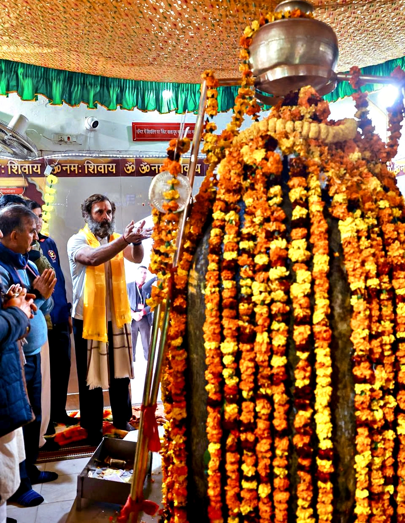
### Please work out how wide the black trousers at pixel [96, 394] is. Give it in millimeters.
Roughly 357 millimeters

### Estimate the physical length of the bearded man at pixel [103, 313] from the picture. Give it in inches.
Roughly 68.3 inches

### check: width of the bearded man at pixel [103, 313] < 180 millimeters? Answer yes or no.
No

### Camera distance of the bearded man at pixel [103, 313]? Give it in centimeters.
Roughly 473.2 centimeters

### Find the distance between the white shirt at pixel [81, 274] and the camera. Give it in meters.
Roughly 4.793 meters

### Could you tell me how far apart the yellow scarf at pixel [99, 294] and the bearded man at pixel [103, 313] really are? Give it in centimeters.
Roughly 13.9 centimeters

